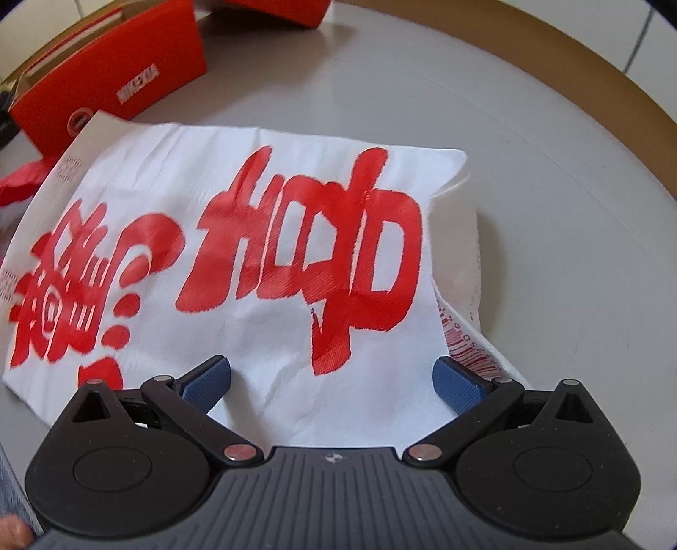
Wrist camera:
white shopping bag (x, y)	(262, 237)
